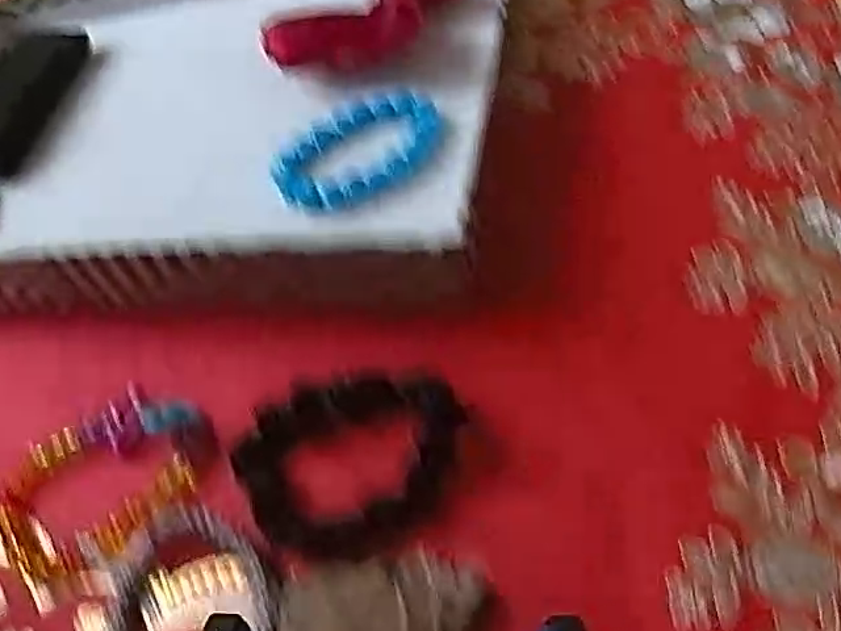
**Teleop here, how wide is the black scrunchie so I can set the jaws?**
About 69 millimeters

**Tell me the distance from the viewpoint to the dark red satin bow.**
About 318 millimeters

